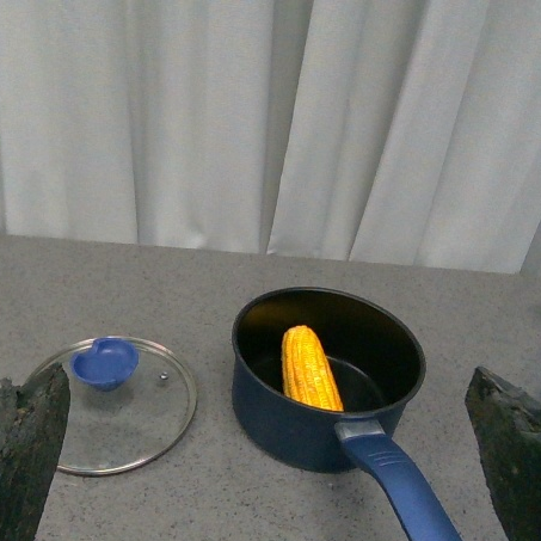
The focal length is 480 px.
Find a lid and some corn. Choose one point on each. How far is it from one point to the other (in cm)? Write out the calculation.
Lid: pixel (121, 426), depth ≈ 43.7 cm
Corn: pixel (309, 381), depth ≈ 40.4 cm
Offset across the image ≈ 17.4 cm
Depth offset = 43.7 − 40.4 = 3.3 cm
Distance = √(offset across the image² + depth offset²) = √(17.4² + 3.3²) = 17.7 cm
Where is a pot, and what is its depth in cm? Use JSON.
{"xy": [373, 352], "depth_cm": 48.3}
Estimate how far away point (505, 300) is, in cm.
66.2
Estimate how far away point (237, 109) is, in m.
0.598
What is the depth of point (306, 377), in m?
0.408
